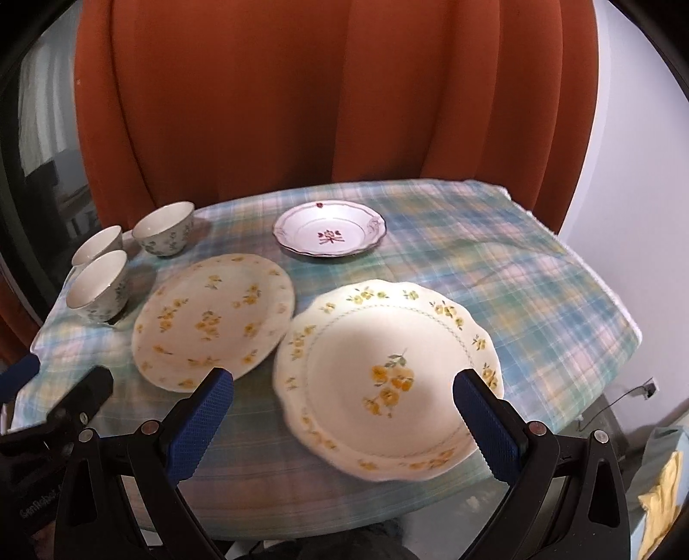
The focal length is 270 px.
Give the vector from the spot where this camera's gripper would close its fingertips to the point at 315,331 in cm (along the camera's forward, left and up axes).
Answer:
(13.6, 2.9, 0.0)

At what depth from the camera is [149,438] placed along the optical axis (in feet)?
0.178

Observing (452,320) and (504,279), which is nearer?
(452,320)

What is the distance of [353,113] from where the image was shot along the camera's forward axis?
45.2 cm

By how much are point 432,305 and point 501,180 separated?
59.7 centimetres

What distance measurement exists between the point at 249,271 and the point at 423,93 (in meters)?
0.537

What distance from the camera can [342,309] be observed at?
28.7 cm

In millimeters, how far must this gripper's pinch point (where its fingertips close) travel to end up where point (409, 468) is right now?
110

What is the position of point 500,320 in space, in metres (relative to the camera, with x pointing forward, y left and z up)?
(0.303, -0.206, -0.034)

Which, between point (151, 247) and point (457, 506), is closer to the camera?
point (457, 506)

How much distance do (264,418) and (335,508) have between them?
0.343 feet

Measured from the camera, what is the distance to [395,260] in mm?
390

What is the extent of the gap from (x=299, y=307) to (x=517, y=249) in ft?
1.332

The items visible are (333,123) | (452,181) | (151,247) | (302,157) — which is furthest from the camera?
(452,181)

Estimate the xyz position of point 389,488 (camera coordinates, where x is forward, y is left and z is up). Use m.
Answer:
(0.171, -0.038, -0.157)

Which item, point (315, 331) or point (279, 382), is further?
point (315, 331)

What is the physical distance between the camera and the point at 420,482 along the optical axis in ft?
0.568

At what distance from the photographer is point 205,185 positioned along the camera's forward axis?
0.498 meters

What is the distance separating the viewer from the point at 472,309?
31.7cm

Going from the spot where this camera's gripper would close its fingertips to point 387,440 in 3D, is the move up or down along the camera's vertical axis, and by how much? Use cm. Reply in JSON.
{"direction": "down", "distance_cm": 8.6}

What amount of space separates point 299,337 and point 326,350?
0.030 metres

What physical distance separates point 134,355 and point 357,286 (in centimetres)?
26.6

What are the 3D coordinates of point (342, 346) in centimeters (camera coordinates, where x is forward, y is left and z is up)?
(26.7, 0.1, -5.2)

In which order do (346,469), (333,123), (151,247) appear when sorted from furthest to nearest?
1. (333,123)
2. (151,247)
3. (346,469)

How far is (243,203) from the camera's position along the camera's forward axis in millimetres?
529

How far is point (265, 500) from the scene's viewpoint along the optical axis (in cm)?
16.1

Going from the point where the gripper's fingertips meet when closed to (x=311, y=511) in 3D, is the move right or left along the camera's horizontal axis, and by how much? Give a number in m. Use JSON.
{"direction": "left", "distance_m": 0.026}
